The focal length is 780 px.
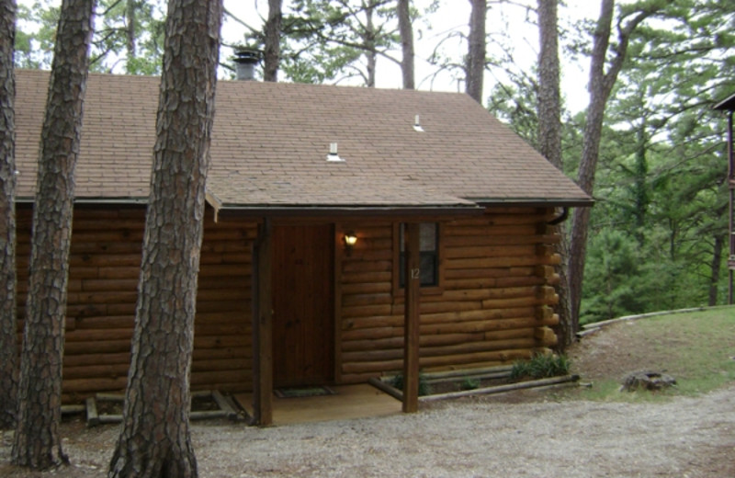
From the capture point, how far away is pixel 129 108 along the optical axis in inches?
474

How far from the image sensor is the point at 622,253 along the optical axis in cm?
2050

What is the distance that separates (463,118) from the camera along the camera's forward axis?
14172mm

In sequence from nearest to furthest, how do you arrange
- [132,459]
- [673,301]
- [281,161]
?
[132,459] → [281,161] → [673,301]

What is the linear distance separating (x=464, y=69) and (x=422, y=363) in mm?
13470

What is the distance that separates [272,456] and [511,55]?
16.8m

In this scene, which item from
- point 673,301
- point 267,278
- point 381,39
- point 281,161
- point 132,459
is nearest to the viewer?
point 132,459

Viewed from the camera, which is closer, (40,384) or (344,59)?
(40,384)

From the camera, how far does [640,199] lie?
26.0 meters

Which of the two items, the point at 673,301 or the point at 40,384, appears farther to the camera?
the point at 673,301

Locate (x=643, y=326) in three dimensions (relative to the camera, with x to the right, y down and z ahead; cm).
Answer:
(568, 180, 1608)

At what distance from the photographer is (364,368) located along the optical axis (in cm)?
1116

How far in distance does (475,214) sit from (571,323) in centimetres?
619

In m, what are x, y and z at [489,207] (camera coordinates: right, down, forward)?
(1.76, -0.46, 11.30)

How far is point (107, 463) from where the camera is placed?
6965mm

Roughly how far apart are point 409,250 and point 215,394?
10.3ft

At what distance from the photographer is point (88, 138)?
1094 centimetres

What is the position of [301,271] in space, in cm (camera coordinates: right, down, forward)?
(-92, 46, 1095)

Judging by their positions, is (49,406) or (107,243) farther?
(107,243)

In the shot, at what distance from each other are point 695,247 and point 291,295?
22898 millimetres

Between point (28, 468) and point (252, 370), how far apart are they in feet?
12.4

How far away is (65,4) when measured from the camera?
6.62 metres

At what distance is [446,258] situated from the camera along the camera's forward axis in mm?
11555
